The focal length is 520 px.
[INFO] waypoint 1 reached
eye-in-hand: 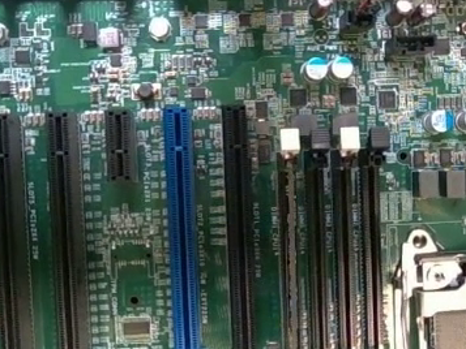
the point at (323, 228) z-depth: 7.4 inches
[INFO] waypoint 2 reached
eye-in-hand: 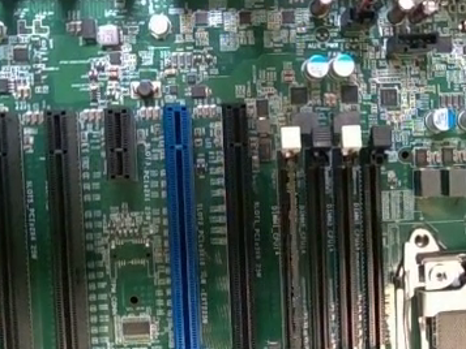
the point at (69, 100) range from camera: 7.4 inches
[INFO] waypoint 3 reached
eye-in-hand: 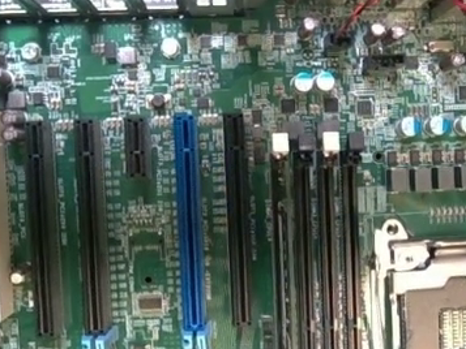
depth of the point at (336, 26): 8.7 inches
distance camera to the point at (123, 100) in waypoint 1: 7.5 inches
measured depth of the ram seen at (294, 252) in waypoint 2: 7.4 inches
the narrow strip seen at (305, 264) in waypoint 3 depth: 8.7 inches
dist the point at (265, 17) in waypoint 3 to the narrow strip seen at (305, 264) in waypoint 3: 4.3 inches
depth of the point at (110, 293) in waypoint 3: 8.8 inches
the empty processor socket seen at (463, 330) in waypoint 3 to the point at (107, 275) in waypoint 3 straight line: 6.2 inches
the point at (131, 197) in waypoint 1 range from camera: 7.5 inches
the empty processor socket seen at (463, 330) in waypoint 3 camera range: 8.9 inches
